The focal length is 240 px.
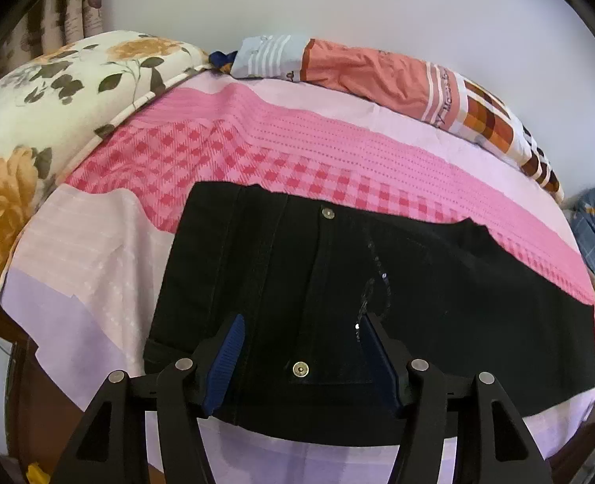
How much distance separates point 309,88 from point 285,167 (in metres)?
0.280

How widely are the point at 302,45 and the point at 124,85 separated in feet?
1.215

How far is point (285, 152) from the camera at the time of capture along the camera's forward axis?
0.285 meters

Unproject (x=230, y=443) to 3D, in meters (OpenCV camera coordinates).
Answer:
(-0.044, 0.128, 0.110)

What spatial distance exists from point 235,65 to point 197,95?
0.129m

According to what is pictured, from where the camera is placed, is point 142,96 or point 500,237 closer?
point 500,237

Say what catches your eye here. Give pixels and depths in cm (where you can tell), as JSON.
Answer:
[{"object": "flowered pillow", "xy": [43, 116]}, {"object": "orange bolster", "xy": [378, 79], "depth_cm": 39.8}, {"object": "pants", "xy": [339, 286], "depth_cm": 16.0}, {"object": "bedspread", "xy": [300, 144], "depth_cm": 29.9}]

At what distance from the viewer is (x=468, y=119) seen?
38.4cm

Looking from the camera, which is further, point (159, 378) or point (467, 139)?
point (467, 139)

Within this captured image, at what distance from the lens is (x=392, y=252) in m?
0.180

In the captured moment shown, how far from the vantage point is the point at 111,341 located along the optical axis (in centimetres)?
13.1

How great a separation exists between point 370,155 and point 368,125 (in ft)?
0.317

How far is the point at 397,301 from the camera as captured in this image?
16.7 centimetres

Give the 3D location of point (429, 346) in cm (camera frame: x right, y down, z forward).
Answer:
(10.2, 8.0, 15.5)

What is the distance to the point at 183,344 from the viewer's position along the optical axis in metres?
0.121

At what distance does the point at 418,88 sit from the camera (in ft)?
1.270

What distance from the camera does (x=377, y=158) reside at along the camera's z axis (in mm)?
306
